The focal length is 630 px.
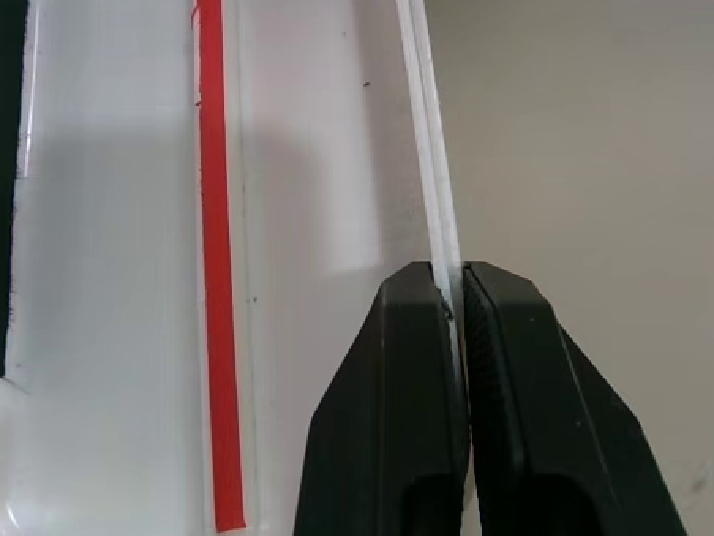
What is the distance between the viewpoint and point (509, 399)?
0.064 meters

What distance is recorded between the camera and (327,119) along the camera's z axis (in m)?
0.130

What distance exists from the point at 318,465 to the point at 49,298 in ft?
0.299

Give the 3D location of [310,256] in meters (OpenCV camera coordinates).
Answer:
(-0.009, -0.002, 0.125)

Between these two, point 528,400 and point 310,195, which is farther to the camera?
point 310,195

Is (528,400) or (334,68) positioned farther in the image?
(334,68)

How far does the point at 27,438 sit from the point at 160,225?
49 mm

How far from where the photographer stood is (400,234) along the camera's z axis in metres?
0.118

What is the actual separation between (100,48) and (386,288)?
0.100 metres

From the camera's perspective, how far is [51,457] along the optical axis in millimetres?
127

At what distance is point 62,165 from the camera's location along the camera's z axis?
136 millimetres

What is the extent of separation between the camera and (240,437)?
11.7cm

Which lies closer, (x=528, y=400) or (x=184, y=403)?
(x=528, y=400)

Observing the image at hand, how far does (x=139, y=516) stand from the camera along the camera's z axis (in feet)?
0.396

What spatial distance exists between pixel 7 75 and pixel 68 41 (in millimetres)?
15

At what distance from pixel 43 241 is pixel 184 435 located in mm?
50

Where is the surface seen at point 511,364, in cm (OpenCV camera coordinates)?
(1.7, 1.0, 6.6)

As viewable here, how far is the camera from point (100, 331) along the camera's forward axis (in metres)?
0.129

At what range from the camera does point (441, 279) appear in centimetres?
8.9

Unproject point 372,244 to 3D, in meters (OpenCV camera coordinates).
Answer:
(0.003, -0.005, 0.120)

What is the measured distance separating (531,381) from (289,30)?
0.101m
